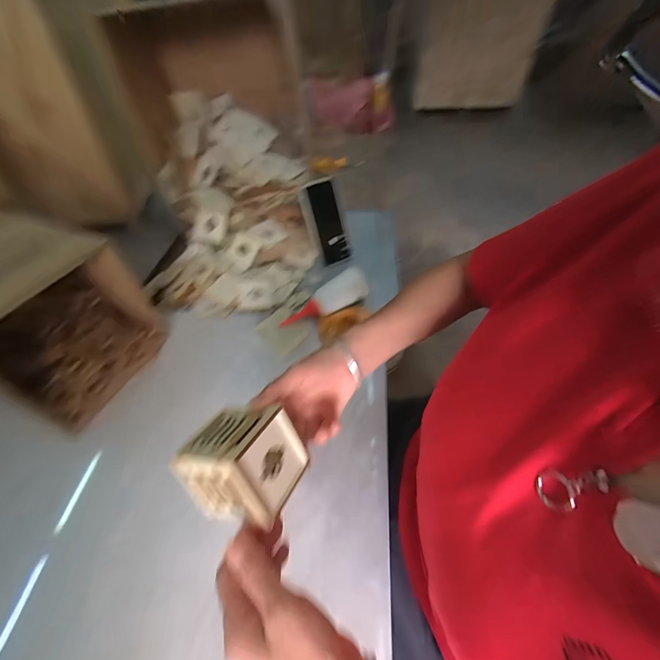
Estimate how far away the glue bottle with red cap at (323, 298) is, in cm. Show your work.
Edges: (279, 326), (361, 269)
Actual size ≈ 18.6 cm
Size in the image = sqrt((361 - 279)^2 + (326 - 269)^2) = 100 px
Focal length ≈ 310 px
Distance = focal length * actual size / size in the image = 310 * 18.6 / 100 = 57.7 cm
